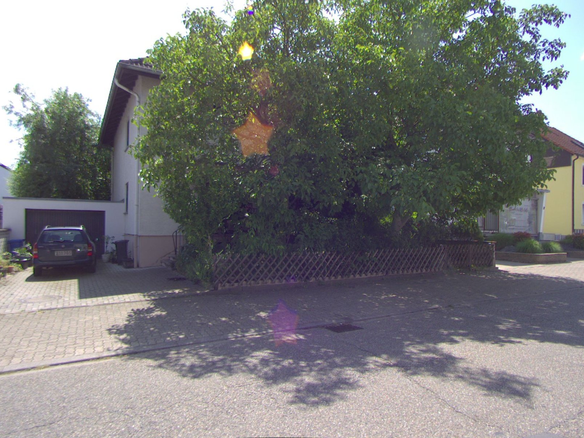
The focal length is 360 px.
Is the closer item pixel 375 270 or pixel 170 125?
pixel 170 125

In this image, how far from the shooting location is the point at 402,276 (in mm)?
10694

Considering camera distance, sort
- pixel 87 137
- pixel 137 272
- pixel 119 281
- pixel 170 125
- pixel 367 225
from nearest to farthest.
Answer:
pixel 170 125
pixel 119 281
pixel 137 272
pixel 367 225
pixel 87 137

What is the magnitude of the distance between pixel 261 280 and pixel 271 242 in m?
0.94

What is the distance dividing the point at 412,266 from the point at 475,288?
2.62 m

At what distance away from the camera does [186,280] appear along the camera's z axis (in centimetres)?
864

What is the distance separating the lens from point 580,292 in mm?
8974

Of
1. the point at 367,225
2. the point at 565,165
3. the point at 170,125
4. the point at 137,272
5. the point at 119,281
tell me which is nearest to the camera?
the point at 170,125

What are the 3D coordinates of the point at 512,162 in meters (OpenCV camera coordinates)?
(6.07, -1.49, 10.11)

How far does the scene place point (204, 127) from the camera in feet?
24.9

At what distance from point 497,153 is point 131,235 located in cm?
1121

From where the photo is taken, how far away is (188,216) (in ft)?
28.2

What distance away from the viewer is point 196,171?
25.2ft

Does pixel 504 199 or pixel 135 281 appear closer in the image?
pixel 135 281

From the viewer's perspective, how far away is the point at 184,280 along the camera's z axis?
337 inches

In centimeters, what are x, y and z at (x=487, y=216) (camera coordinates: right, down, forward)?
(1221, -12, 2292)

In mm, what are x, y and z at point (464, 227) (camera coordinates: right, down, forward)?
(6866, 339, 14550)

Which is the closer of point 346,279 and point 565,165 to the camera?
point 346,279

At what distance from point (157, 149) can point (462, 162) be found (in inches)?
307

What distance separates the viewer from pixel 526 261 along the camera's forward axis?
50.7ft

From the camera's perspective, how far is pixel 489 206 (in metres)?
10.7

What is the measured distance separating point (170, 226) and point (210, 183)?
5.70 meters

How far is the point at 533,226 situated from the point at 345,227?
2055 centimetres
